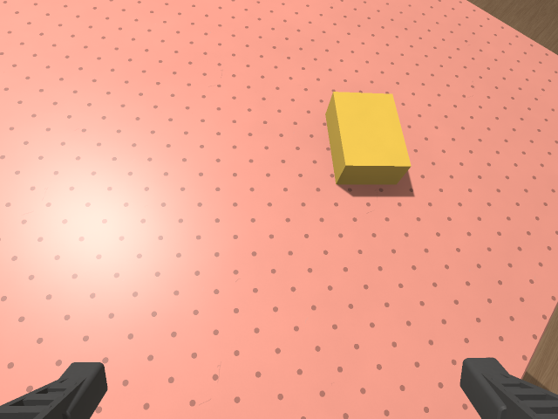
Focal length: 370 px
What is the depth value of the spot at pixel [369, 307]?
A. 49.3 centimetres
B. 103.0 centimetres
C. 23.6 centimetres
D. 215.1 centimetres
Answer: C. 23.6 centimetres
Could you estimate how far the block near [366, 139] is from the camera?
A. 17.0 centimetres
B. 26.4 centimetres
Answer: B. 26.4 centimetres
How much distance separates the camera from the spot at pixel [432, 216]?
A. 17.9 centimetres
B. 27.2 centimetres
C. 41.3 centimetres
Answer: B. 27.2 centimetres
Is the spot at pixel [350, 379] at less than 30 centimetres from the camera?
A. Yes
B. No
Answer: A. Yes
Quick one: depth of the spot at pixel [117, 317]?
A. 21.6 centimetres
B. 49.9 centimetres
C. 32.8 centimetres
D. 14.2 centimetres
Answer: A. 21.6 centimetres
Estimate how far from the lens the spot at pixel [60, 258] is.
A. 36.9 centimetres
B. 13.9 centimetres
C. 22.7 centimetres
D. 8.6 centimetres
Answer: C. 22.7 centimetres
From this vantage point, how far off is the spot at pixel [71, 347]?
A. 9.4 centimetres
B. 99.4 centimetres
C. 20.6 centimetres
D. 45.2 centimetres
Answer: C. 20.6 centimetres
Range to the spot at pixel [210, 299]?
A. 11.5 centimetres
B. 22.7 centimetres
Answer: B. 22.7 centimetres
